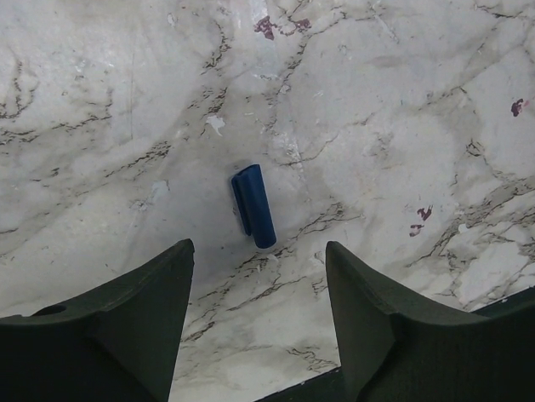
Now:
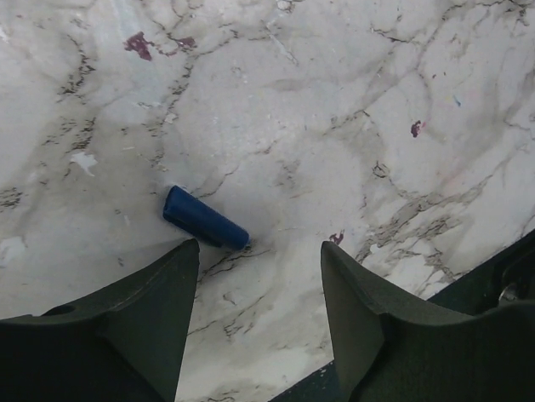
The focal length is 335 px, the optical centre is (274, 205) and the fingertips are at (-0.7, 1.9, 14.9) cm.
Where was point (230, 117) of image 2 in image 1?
[334, 90]
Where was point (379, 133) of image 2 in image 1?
[476, 110]
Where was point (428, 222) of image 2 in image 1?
[525, 208]
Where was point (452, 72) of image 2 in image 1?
out of view
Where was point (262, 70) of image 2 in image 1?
[365, 47]
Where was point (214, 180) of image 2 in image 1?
[316, 147]
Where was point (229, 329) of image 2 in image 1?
[316, 286]
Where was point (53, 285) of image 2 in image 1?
[183, 224]
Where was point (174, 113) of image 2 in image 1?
[288, 85]
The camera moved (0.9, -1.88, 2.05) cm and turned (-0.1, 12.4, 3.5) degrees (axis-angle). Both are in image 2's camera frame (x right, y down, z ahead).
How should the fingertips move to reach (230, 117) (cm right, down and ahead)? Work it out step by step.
In image 1: (334, 90)
Lens distortion: small
Corrected for the turn = (334, 90) rotated by (0.1, -12.4, -3.5) degrees = (254, 90)
Shift in y = 90 − 117 = -27 px
Pixels from centre = 90 − 205 = -115 px
Depth = (focal length × move down − pixels from centre × move ahead) / shift = (335 × (-1.88) − (-115) × 2.05) / (-27) = (-629.8 − (-235.75)) / (-27) = -394.05 / (-27) = 14.6 cm
Right of the camera = (x − centre x) × depth / focal length = (230 − 274) × 14.6 / 335 = -1.9 cm
Down from the camera = (y − centre y) × depth / focal length = (117 − 205) × 14.6 / 335 = -3.8 cm
Offset = (right, down, depth) − fingertips = (-1.9, -3.8, 14.6) − (-0.7, 1.9, 14.9) = (-1.2, -5.7, -0.3) cm
Between the fingers? no
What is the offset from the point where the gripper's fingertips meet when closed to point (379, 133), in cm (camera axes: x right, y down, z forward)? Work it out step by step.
In image 1: (476, 110)
Lens distortion: small
Corrected for the turn = (476, 110) rotated by (0.1, -12.4, -3.5) degrees = (382, 109)
Shift in y = 109 − 133 = -24 px
Pixels from centre = 109 − 205 = -96 px
Depth = (focal length × move down − pixels from centre × move ahead) / shift = (335 × (-1.88) − (-96) × 2.05) / (-24) = (-629.8 − (-196.8)) / (-24) = -433 / (-24) = 18.0 cm
Right of the camera = (x − centre x) × depth / focal length = (379 − 274) × 18.0 / 335 = 5.6 cm
Down from the camera = (y − centre y) × depth / focal length = (133 − 205) × 18.0 / 335 = -3.9 cm
Offset = (right, down, depth) − fingertips = (5.6, -3.9, 18.0) − (-0.7, 1.9, 14.9) = (6.3, -5.8, 3.1) cm
Between the fingers? no
